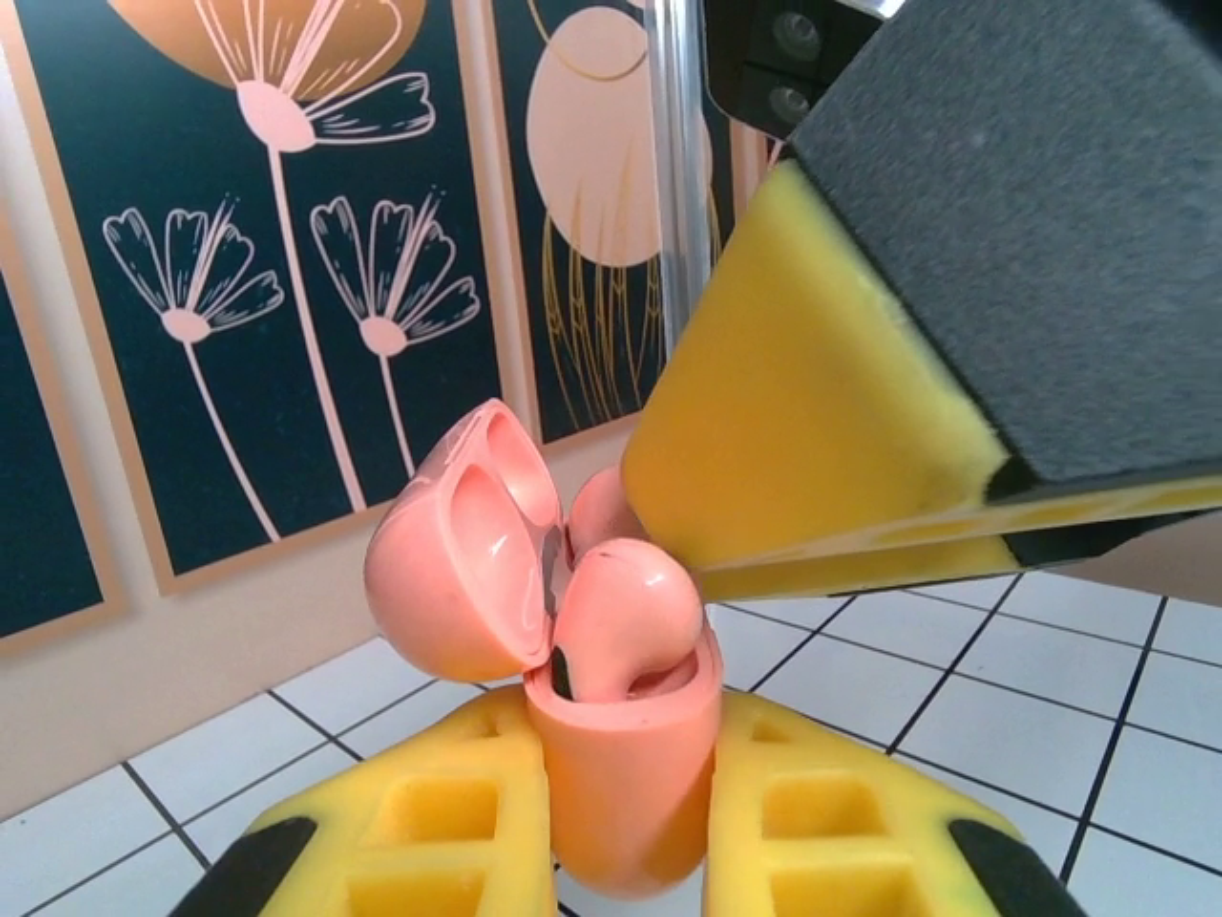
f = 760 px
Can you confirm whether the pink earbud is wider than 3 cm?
no

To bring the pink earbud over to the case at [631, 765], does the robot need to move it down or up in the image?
down

